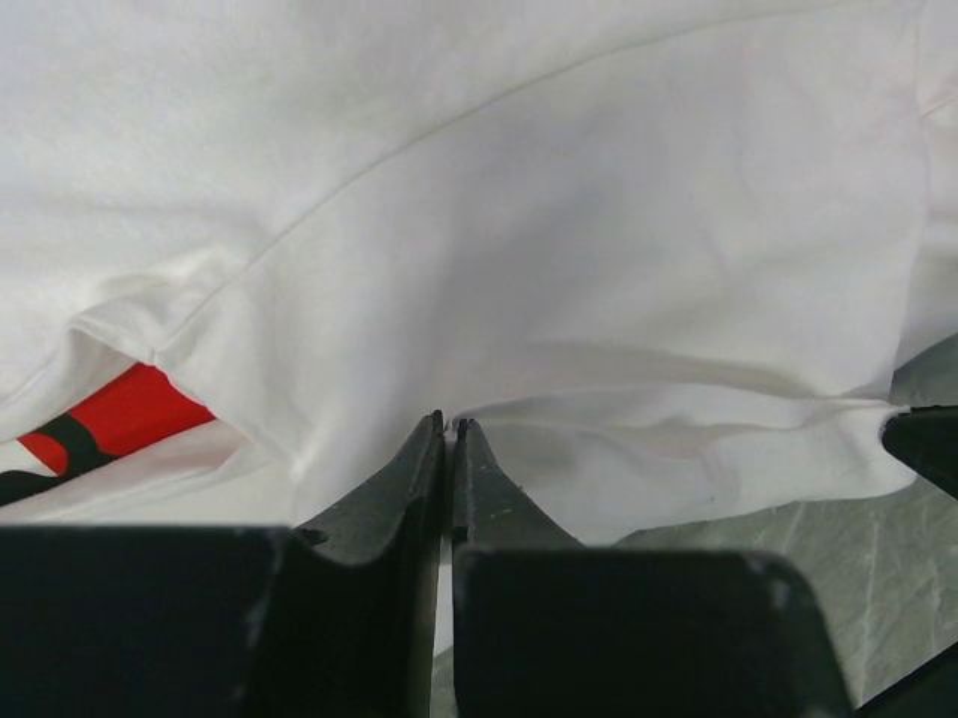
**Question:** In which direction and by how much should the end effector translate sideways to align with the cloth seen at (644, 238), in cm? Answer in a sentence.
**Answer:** I need to move sideways to line up with the cloth seen at (644, 238), and the move is 6 centimeters to the right.

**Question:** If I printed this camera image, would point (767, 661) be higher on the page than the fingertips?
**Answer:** No.

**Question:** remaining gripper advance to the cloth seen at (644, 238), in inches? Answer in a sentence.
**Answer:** The fingertips would come level with the cloth seen at (644, 238) after a forward move of 2 inches.

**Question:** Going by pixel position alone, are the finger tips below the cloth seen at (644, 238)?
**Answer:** Yes.

